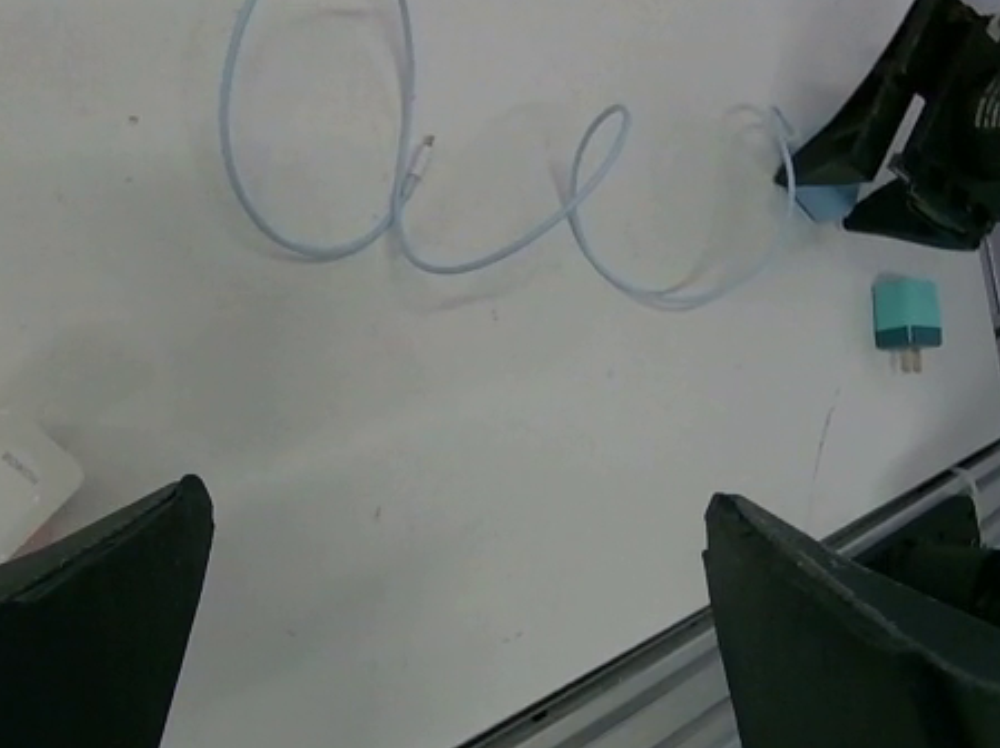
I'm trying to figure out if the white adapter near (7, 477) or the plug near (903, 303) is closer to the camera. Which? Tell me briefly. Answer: the white adapter
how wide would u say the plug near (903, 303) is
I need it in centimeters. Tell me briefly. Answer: Something like 4.3 centimeters.
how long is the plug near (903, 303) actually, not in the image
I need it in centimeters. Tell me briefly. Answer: About 6.2 centimeters, I think.
